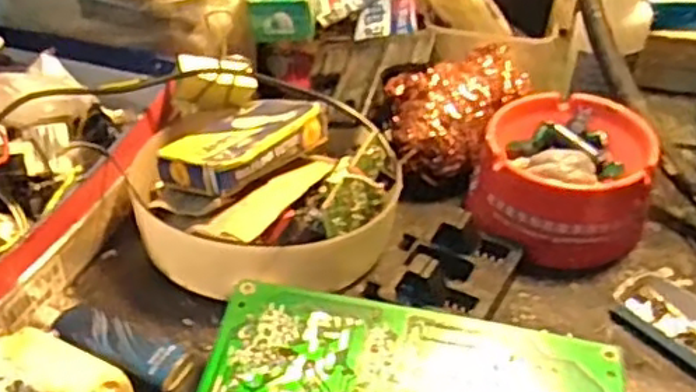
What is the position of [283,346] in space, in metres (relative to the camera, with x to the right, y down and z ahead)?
(-0.026, 0.060, 0.309)

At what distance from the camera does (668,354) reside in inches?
14.19

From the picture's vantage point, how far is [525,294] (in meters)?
0.390

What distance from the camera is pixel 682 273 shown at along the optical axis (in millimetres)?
400

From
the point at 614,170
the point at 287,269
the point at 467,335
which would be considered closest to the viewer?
the point at 467,335

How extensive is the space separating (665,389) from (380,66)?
21.6 centimetres

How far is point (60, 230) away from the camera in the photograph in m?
0.361

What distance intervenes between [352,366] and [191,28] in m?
0.237

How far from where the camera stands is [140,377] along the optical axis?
0.329 metres

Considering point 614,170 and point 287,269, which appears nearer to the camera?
point 287,269

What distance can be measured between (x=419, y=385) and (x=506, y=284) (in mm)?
101

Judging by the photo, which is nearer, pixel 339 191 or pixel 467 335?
pixel 467 335

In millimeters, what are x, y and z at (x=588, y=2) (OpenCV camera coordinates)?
(123, -100, 439)

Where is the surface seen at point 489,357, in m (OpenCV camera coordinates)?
(0.054, 0.063, 0.310)

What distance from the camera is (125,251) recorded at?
15.71 inches

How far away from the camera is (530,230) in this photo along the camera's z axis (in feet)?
1.299

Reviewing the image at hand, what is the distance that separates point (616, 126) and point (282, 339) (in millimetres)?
215

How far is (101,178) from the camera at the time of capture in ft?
1.257

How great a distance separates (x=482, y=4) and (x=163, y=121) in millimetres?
196

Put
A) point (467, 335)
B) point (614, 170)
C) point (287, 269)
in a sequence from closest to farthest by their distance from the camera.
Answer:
point (467, 335) → point (287, 269) → point (614, 170)

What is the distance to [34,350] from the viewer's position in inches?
12.19

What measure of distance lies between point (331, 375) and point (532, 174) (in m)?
0.152
